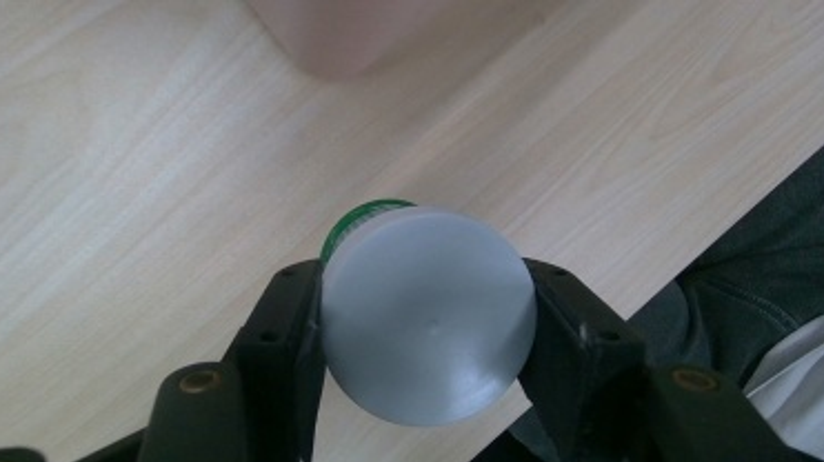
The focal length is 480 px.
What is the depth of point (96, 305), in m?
0.203
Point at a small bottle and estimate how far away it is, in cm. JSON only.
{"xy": [427, 287], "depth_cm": 8.6}
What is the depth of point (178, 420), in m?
0.060
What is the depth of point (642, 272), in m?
0.253
